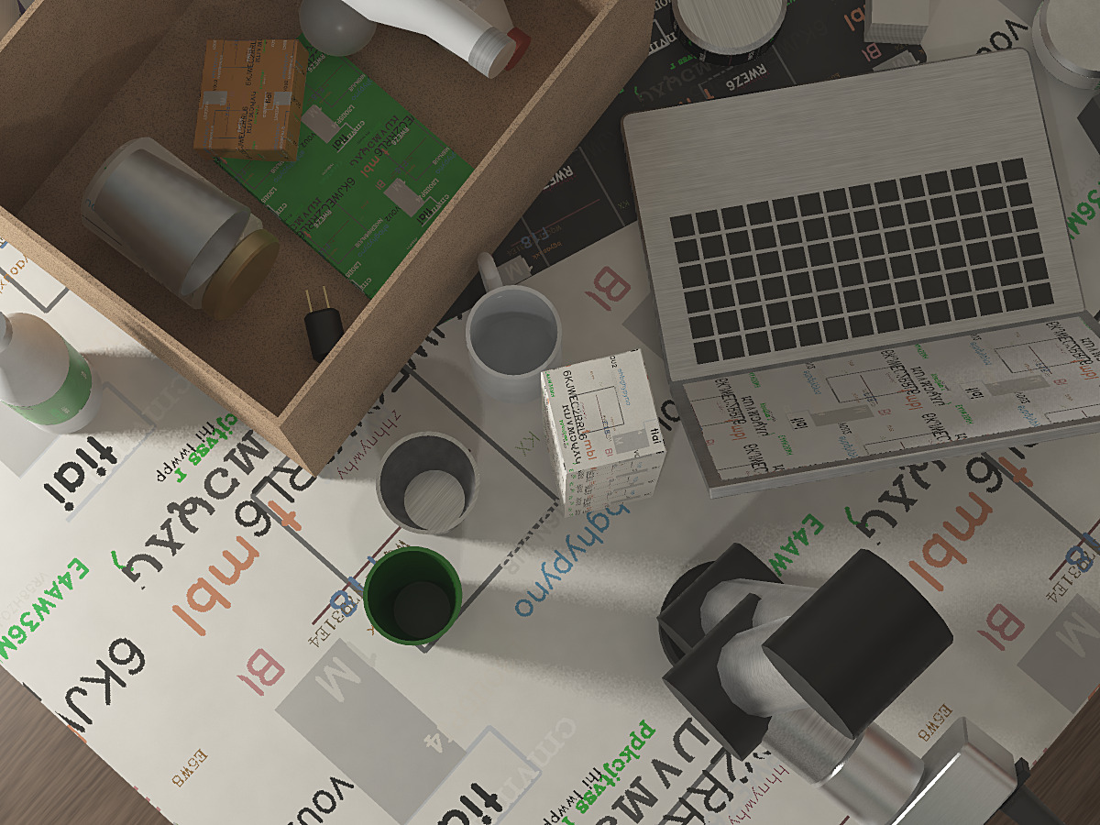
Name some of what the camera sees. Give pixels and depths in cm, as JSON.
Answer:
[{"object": "book", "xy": [356, 174], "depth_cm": 164.5}, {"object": "cup", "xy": [170, 220], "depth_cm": 149.7}]

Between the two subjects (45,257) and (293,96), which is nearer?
(45,257)

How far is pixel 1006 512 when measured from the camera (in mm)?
1621

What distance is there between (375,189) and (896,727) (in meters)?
0.539

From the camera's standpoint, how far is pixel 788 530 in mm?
1620

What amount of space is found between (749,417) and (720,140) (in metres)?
0.232

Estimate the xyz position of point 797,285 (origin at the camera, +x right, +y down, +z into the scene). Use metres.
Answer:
(0.179, -0.092, 1.634)

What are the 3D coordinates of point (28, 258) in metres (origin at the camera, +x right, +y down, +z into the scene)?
(-0.381, -0.113, 1.646)

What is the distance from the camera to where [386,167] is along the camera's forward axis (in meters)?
1.646

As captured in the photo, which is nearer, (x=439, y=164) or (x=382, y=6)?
(x=382, y=6)

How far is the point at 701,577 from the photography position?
4.968ft

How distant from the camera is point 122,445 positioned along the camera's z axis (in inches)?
64.21

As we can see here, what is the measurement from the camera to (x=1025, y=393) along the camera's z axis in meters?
1.512

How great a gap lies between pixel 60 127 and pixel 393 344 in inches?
11.74

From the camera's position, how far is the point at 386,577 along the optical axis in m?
1.541

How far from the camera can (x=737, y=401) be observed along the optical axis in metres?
1.572

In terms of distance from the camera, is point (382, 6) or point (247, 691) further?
point (247, 691)

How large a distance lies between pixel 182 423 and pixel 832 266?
19.12 inches
